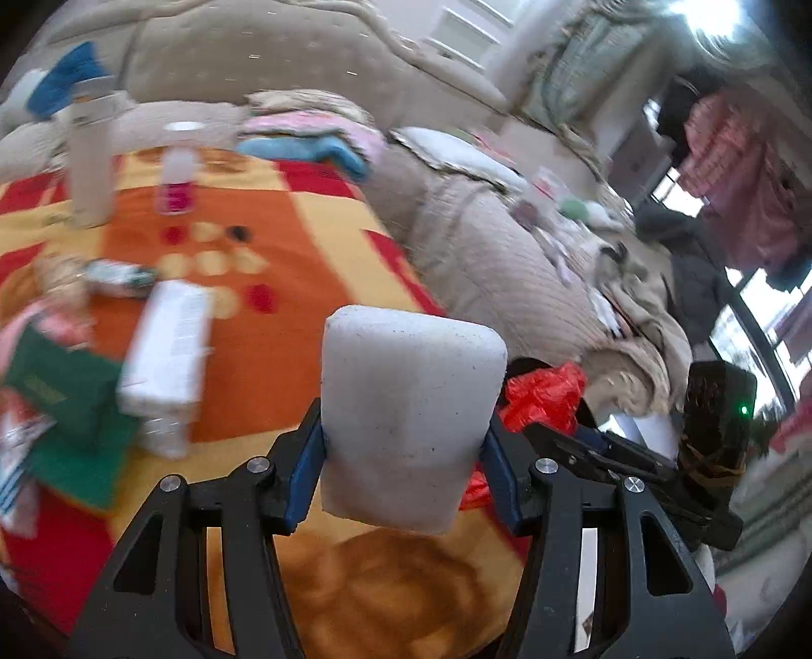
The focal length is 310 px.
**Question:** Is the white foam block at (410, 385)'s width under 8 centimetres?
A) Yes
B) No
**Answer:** A

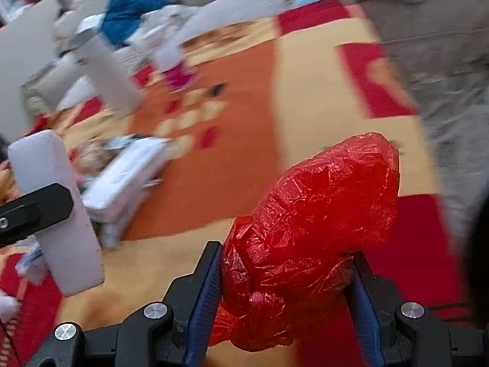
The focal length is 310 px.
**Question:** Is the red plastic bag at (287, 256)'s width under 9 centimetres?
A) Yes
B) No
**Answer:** A

